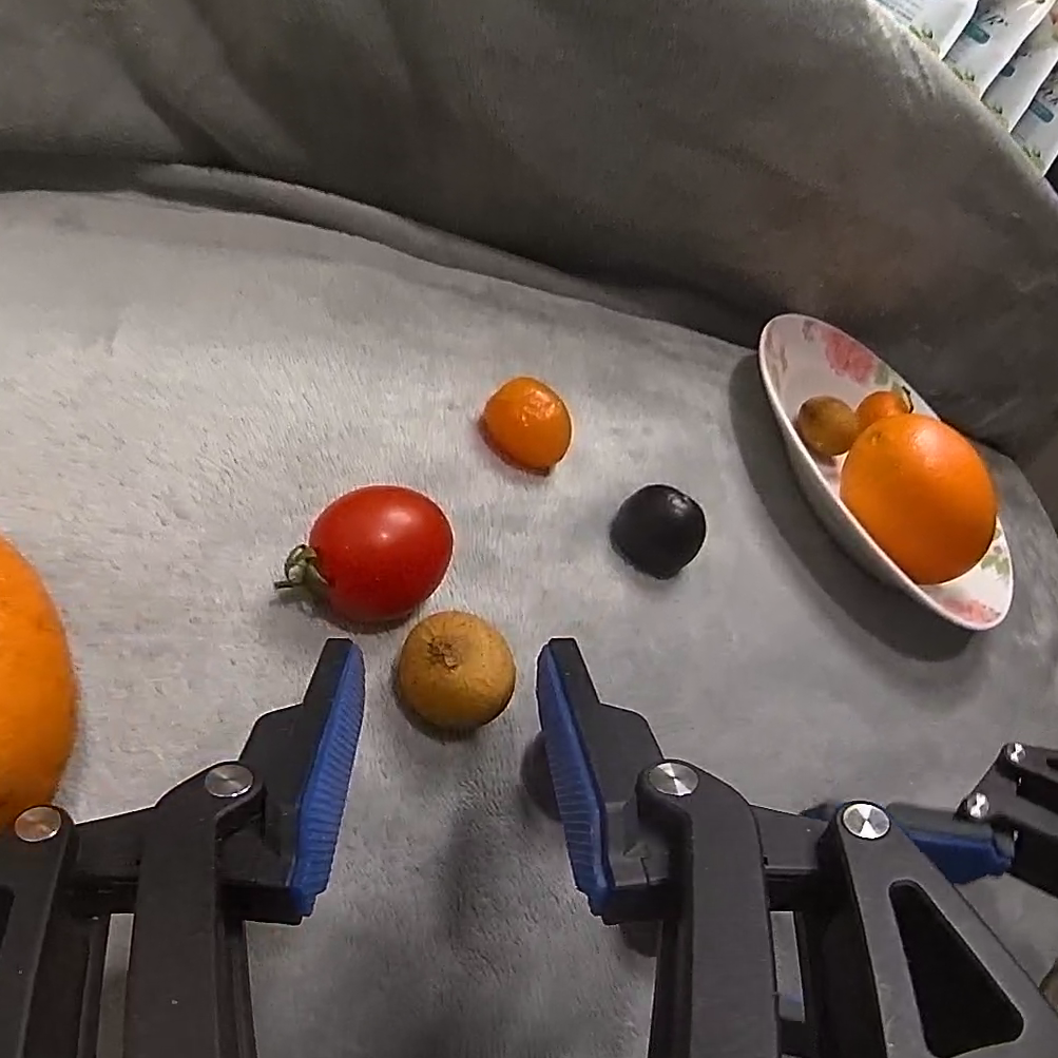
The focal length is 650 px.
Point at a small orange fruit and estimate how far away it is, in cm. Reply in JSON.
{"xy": [912, 477], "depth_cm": 19.6}
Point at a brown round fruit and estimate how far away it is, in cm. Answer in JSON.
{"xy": [830, 424], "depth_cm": 25.4}
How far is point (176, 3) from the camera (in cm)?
17.2
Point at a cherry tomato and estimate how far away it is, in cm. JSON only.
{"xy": [379, 547], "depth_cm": 13.9}
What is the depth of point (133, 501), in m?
0.148
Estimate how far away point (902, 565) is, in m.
0.208
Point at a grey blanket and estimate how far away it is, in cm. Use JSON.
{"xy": [145, 377], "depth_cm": 17.1}
